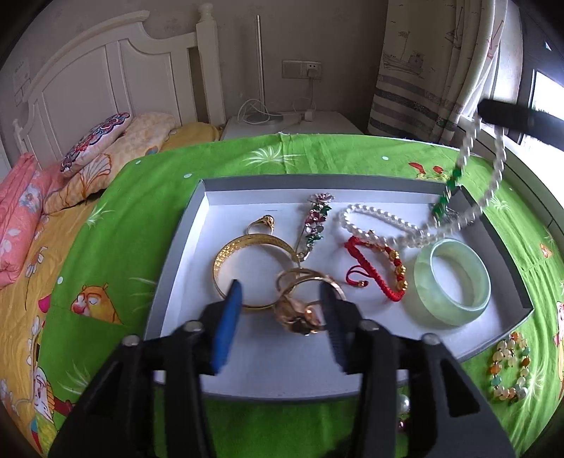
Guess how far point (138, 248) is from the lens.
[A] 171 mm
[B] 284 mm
A
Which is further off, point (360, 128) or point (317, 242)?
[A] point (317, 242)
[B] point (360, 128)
B
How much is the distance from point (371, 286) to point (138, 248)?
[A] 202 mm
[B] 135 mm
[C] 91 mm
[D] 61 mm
A
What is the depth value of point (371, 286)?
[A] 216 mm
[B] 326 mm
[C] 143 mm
C
